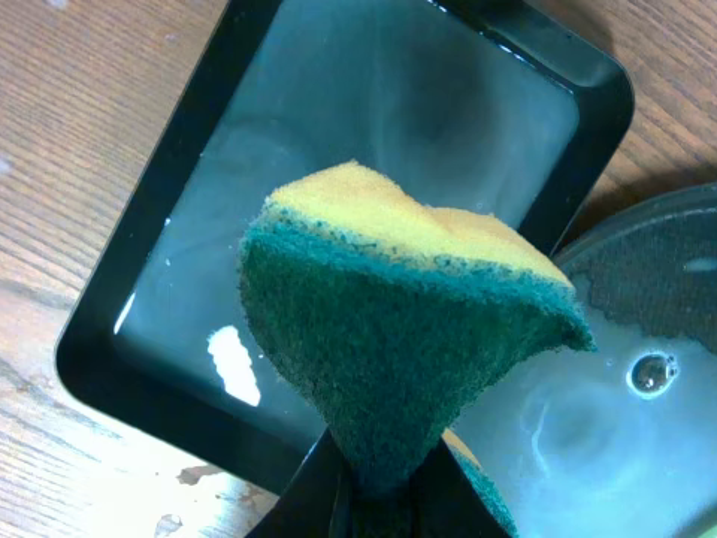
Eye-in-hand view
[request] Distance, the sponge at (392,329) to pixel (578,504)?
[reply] 30.5 centimetres
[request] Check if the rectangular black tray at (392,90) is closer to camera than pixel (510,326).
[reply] No
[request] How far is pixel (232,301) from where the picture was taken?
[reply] 27.5 centimetres
